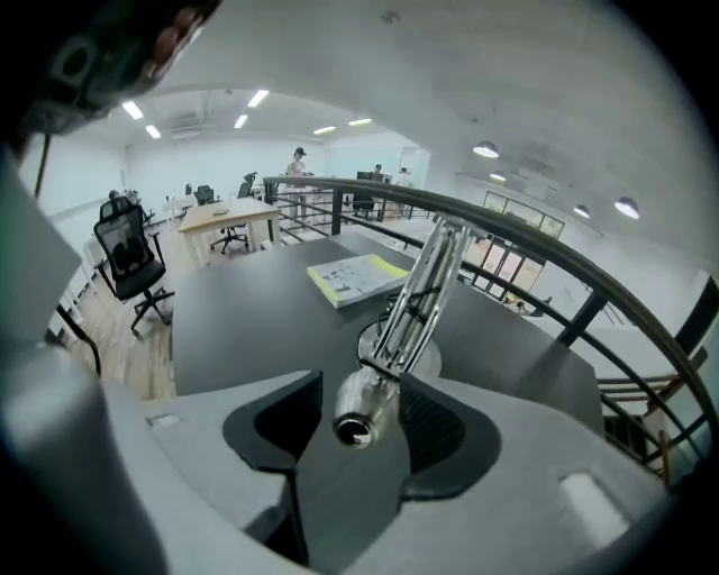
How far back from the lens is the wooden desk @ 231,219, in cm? approx. 106.1 cm
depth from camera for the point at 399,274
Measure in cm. approx. 51.1 cm
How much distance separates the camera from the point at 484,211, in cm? approx. 53.2 cm
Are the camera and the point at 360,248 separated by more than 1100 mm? no
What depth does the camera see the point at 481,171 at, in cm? approx. 482.0 cm
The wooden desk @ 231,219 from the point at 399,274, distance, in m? approx. 1.316 m
